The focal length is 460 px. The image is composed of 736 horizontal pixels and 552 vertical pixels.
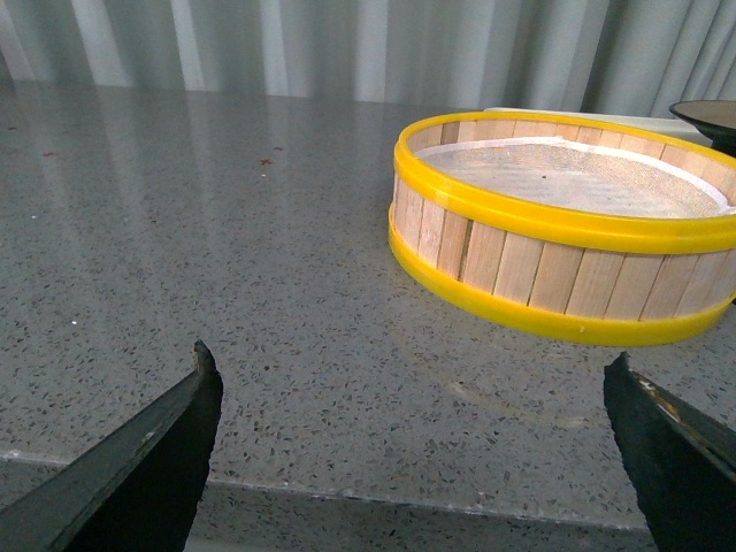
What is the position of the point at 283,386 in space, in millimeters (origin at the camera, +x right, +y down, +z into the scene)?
(-36, 45, 197)

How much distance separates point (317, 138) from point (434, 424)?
44.4 cm

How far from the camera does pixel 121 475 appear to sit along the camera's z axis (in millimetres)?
65

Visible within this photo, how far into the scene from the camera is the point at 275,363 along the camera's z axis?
20.9 centimetres

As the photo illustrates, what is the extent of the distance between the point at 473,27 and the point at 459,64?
5.8cm

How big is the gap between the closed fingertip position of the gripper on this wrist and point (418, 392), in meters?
0.100

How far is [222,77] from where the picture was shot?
762mm

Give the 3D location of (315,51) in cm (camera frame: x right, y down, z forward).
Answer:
(-8.4, -37.5, 73.8)

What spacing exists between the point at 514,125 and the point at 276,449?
0.328 meters

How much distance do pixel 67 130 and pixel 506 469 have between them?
1.988ft

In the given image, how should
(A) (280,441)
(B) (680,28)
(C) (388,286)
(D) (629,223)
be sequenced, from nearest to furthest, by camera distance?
(A) (280,441) < (D) (629,223) < (C) (388,286) < (B) (680,28)

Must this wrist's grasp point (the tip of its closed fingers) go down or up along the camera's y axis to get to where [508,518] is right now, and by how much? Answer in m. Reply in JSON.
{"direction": "down", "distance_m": 0.057}

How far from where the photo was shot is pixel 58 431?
17.3 cm

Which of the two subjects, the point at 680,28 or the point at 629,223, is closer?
the point at 629,223

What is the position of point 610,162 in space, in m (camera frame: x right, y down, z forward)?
(0.197, -0.098, 0.370)

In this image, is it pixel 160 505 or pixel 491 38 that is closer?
pixel 160 505

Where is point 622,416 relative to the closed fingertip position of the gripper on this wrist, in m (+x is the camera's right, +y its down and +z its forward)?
(0.043, 0.006, -0.009)

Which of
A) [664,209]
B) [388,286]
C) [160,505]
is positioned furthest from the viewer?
[664,209]

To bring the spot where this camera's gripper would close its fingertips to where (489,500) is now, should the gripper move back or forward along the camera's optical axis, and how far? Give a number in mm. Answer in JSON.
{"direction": "forward", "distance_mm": 54}

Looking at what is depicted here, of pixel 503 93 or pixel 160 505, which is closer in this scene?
pixel 160 505

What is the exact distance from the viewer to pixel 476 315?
247 mm

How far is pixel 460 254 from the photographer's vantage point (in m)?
0.242

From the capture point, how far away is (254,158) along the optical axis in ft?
1.557

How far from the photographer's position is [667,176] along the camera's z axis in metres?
0.338

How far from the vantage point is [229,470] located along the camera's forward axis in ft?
0.533

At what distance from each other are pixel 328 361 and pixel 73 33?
85.4cm

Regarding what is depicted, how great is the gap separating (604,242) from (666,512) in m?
0.144
